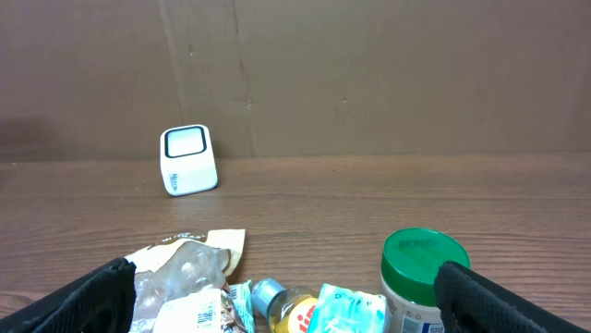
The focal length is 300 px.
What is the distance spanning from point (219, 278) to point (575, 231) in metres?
0.433

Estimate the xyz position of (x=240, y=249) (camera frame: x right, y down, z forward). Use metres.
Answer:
(-0.061, 0.099, 0.351)

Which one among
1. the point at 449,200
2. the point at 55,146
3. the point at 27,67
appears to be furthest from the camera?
the point at 55,146

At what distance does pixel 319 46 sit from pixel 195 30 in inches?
9.31

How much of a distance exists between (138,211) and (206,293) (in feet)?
0.992

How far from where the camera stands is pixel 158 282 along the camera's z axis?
0.281 metres

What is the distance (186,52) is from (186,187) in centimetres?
26.8

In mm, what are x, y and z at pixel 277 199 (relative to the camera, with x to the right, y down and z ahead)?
(-25, 56, 494)

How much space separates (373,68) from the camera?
1.811 feet

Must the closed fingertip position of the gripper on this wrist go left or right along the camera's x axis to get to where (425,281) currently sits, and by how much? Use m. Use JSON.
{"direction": "right", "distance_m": 0.097}

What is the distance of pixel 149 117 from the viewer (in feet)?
2.156

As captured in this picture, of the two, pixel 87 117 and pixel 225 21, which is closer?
pixel 225 21

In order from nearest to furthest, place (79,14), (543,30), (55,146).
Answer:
1. (543,30)
2. (79,14)
3. (55,146)

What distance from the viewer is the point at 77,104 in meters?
0.668

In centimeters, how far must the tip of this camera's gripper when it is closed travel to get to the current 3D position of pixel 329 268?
26.8

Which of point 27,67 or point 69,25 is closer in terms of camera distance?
point 69,25

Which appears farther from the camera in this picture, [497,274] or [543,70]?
[543,70]

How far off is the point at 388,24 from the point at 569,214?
0.391 metres

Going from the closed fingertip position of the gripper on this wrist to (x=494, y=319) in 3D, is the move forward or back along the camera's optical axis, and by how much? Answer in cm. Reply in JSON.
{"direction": "back", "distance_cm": 2.7}

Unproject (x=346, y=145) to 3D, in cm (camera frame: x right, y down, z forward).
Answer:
(11.2, -4.0, 62.2)

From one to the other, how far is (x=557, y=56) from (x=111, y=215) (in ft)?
2.596

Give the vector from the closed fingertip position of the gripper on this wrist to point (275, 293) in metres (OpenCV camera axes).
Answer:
(-0.015, 0.082, 0.177)

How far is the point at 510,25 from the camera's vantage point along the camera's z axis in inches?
19.45

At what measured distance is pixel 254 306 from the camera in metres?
0.280

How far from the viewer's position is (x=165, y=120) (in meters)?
0.654

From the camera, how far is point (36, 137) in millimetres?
720

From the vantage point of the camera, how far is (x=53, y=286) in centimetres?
35.0
